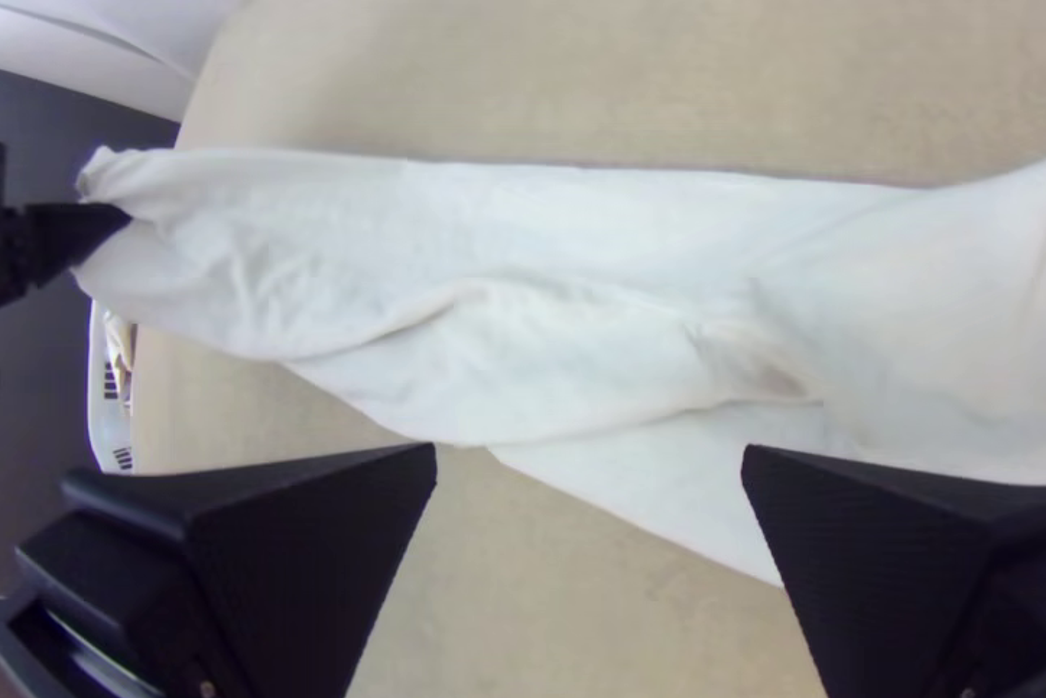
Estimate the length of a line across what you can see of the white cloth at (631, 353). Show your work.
Physical span ≈ 14.5 cm
Edges: (631, 171), (631, 523)
Span in the image = 523 - 171 = 352 px
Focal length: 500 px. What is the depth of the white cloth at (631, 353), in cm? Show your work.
Depth = focal length × physical span / span in the image = 500 × 14.5 / 352 = 20.6 cm
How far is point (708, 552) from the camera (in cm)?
17.9
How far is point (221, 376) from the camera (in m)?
0.321
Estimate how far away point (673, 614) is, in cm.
18.6
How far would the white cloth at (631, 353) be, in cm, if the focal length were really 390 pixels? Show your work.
Depth = focal length × physical span / span in the image = 390 × 14.5 / 352 = 16.1 cm
